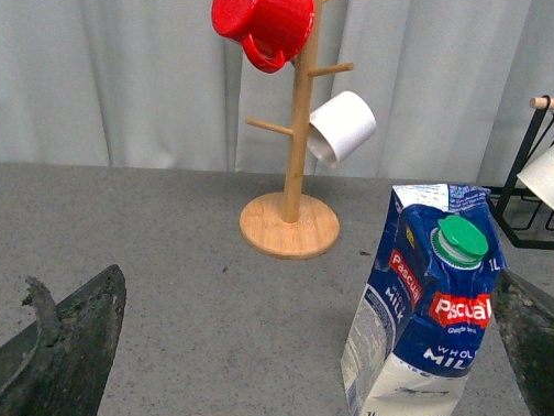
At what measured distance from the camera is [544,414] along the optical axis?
85mm

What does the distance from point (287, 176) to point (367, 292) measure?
219 millimetres

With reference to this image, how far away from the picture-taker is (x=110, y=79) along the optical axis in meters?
0.613

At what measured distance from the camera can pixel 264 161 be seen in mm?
684

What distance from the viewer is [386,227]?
0.314m

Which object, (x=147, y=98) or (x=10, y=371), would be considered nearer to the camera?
(x=10, y=371)

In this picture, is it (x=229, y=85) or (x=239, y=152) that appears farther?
(x=239, y=152)

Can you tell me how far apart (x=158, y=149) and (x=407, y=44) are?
1.274ft

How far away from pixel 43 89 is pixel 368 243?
1.634ft

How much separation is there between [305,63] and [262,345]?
0.283 metres

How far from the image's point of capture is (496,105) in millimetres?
653

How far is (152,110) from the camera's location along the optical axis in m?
0.633

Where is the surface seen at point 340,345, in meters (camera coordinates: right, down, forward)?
(0.062, 0.134, 0.434)

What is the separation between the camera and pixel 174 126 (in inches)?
25.40

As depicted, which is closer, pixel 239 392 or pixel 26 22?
pixel 239 392

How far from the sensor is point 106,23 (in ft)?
1.868

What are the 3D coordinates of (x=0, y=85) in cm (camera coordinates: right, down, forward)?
(-38.9, -17.2, 59.9)

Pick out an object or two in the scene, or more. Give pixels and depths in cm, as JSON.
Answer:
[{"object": "wooden mug tree", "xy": [291, 150], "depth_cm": 51.2}, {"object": "milk", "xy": [423, 314], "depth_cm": 26.9}, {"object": "red mug", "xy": [262, 13], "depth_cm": 37.0}]
